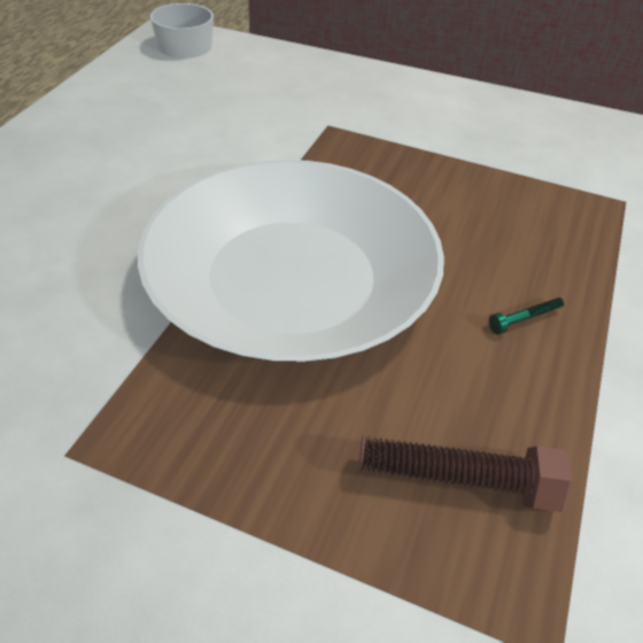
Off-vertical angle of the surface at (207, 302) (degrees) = 64
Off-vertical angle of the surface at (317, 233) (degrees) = 90
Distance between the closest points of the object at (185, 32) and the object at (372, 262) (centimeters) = 19.9
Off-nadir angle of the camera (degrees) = 43
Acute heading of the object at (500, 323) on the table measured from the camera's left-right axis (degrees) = 25
